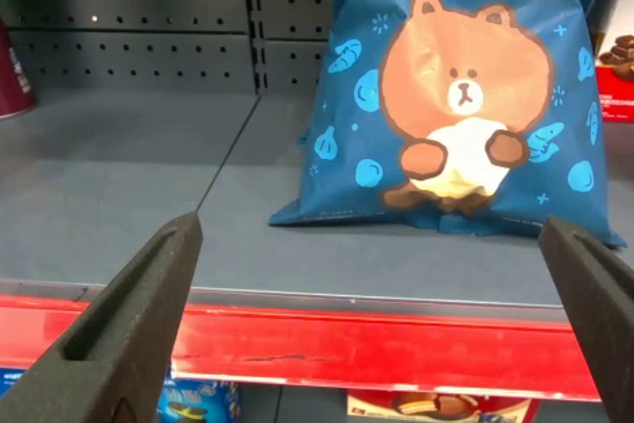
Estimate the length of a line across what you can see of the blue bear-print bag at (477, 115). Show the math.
True span: about 16.2 cm
Opposite edges: (316, 105), (600, 123)
Span in the image = sqrt((600 - 316)^2 + (123 - 105)^2) = 285 px
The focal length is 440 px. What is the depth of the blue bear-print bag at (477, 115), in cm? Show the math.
Distance from the camera = focal length * true span / span in the image = 440 * 16.2 / 285 = 25.0 cm
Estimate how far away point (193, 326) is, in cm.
23.5
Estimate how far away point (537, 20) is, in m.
0.228
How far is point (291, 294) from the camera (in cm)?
23.3
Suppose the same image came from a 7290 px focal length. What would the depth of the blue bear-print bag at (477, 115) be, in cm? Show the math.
Distance from the camera = focal length * true span / span in the image = 7290 * 16.2 / 285 = 414.4 cm
